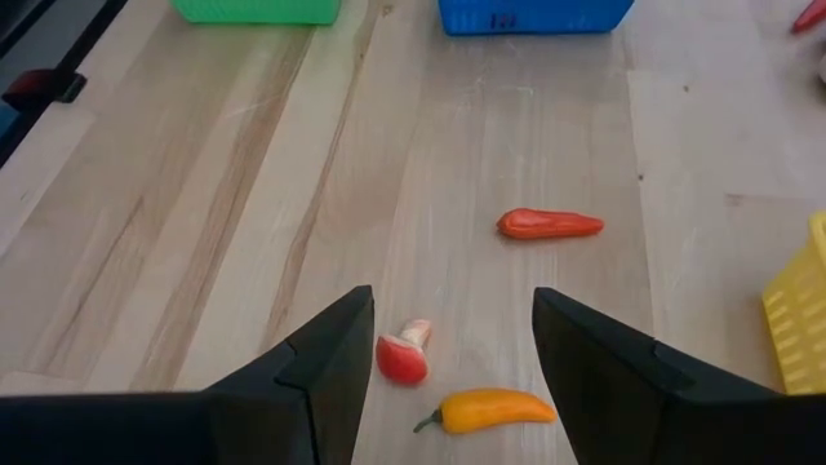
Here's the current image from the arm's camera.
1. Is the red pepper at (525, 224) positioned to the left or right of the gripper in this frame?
right
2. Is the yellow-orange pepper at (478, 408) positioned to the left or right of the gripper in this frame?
right
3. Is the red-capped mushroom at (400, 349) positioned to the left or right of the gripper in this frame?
left
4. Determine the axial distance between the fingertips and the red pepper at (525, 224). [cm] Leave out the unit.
11.8
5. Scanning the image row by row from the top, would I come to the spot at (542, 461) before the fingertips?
no
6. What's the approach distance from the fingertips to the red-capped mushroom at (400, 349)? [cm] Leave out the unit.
6.0
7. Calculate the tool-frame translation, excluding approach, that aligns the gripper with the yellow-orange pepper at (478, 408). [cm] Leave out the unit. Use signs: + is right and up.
1.7, -7.8
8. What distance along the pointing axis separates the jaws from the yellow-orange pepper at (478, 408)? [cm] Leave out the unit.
4.8
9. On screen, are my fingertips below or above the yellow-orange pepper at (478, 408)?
above
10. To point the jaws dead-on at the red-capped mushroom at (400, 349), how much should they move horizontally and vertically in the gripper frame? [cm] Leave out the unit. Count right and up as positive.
-1.7, -5.7
